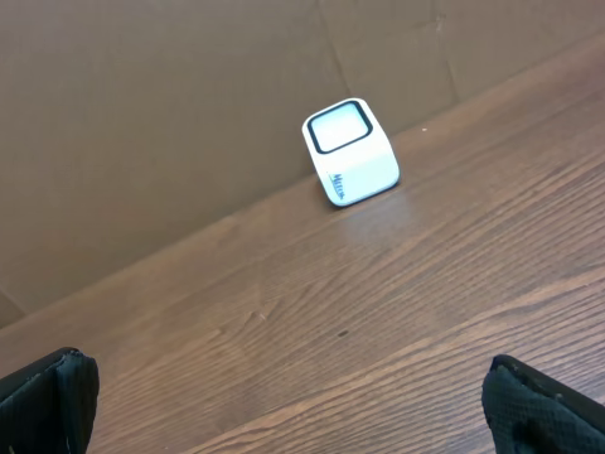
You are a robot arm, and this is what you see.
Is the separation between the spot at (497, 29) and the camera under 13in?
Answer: No.
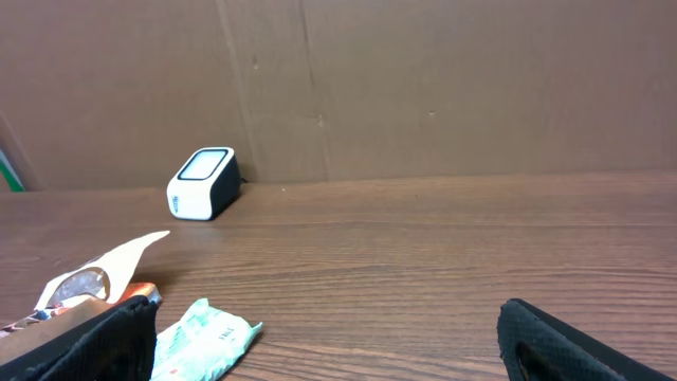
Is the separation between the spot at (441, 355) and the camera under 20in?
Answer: Yes.
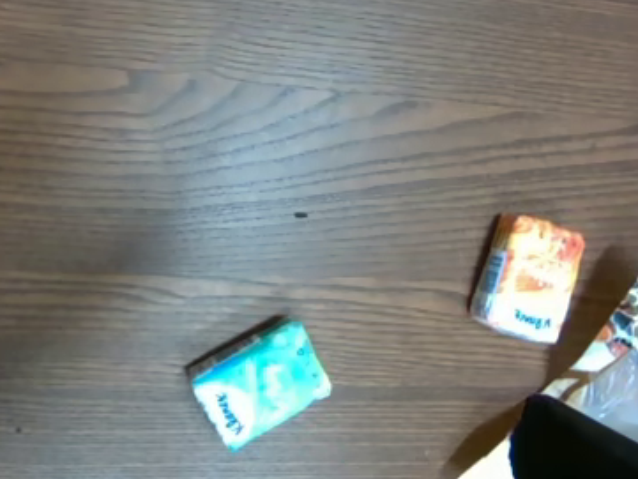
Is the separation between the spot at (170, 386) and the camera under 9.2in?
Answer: No.
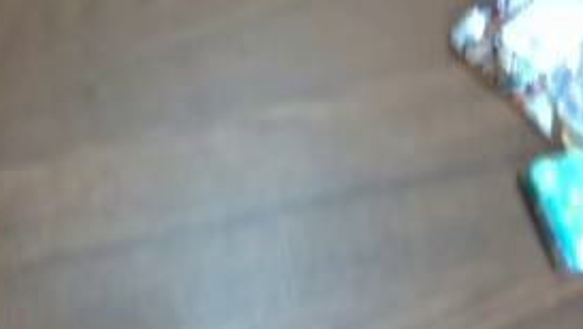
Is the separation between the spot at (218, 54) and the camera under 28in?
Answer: Yes.
